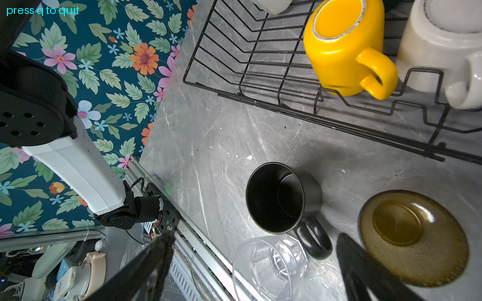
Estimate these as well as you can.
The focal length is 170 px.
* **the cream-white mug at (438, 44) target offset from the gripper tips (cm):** 16 to the right, 10 up, 10 forward
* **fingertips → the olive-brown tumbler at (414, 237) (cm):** 22
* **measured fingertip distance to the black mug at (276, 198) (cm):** 21
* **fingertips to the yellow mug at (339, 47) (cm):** 19
